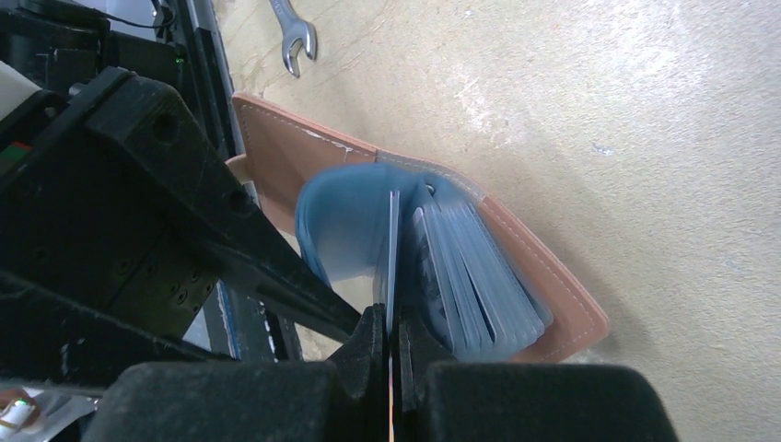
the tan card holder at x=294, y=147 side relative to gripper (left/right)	left
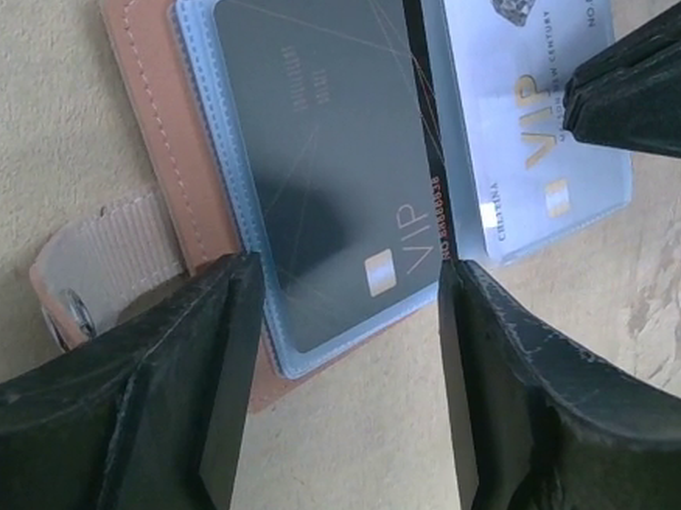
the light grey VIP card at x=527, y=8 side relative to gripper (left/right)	right
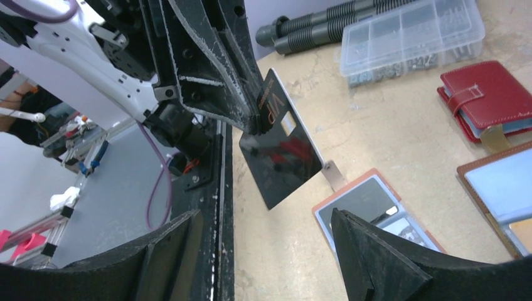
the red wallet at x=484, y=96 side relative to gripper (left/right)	right
